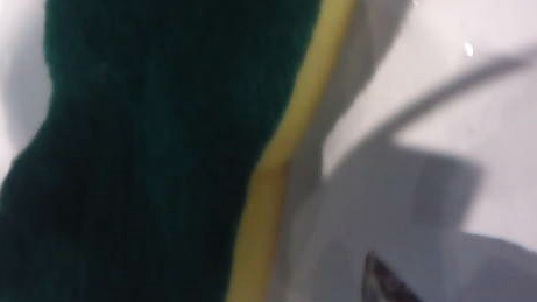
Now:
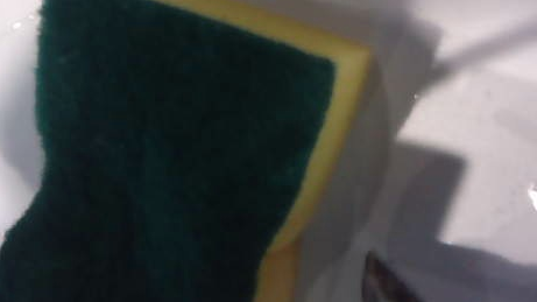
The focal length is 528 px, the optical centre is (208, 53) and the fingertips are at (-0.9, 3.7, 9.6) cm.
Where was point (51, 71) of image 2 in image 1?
[61, 3]
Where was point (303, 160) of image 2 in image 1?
[293, 72]
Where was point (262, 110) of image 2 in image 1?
[256, 31]
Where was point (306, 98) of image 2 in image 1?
[296, 13]
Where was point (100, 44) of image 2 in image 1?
out of view
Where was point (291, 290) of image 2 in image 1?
[279, 215]
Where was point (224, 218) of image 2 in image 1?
[219, 132]
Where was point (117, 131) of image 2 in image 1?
[121, 57]
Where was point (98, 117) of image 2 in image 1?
[104, 44]
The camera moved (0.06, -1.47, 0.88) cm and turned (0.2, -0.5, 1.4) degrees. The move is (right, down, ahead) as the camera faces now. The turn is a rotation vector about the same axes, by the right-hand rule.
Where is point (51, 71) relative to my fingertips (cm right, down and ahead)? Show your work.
Same point in image 1: (61, 3)
Lens distortion: small
Corrected for the turn = (61, 3) rotated by (-0.2, 0.5, -1.4) degrees = (65, 9)
Parallax in y = 9 − 71 = -62 px
Pixels from centre = 9 − 53 = -44 px
Depth = (focal length × move down − pixels from centre × move ahead) ÷ parallax = (528 × (-1.47) − (-44) × 0.88) ÷ (-62) = (-776.16 − (-38.72)) ÷ (-62) = -737.44 ÷ (-62) = 11.9 cm
Right of the camera = (x − centre x) × depth ÷ focal length = (51 − 208) × 11.9 ÷ 528 = -3.5 cm
Down from the camera = (y − centre y) × depth ÷ focal length = (71 − 53) × 11.9 ÷ 528 = 0.4 cm
From the fingertips = (right, down, depth) − fingertips = (-3.5, 0.4, 11.9) − (-0.9, 3.7, 9.6) = (-2.6, -3.3, 2.3) cm
Would closing now pinch that exact spot? no
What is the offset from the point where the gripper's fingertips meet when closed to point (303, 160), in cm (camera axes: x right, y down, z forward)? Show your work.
Same point in image 1: (293, 72)
Lens distortion: small
Corrected for the turn = (293, 72) rotated by (-0.2, 0.5, -1.4) degrees = (298, 72)
Parallax in y = 72 − 160 = -88 px
Pixels from centre = 72 − 53 = 19 px
Depth = (focal length × move down − pixels from centre × move ahead) ÷ parallax = (528 × (-1.47) − 19 × 0.88) ÷ (-88) = (-776.16 − 16.72) ÷ (-88) = -792.88 ÷ (-88) = 9.0 cm
Right of the camera = (x − centre x) × depth ÷ focal length = (303 − 208) × 9.0 ÷ 528 = 1.6 cm
Down from the camera = (y − centre y) × depth ÷ focal length = (160 − 53) × 9.0 ÷ 528 = 1.8 cm
From the fingertips = (right, down, depth) − fingertips = (1.6, 1.8, 9.0) − (-0.9, 3.7, 9.6) = (2.5, -1.9, -0.6) cm
Would closing now pinch that exact spot? no
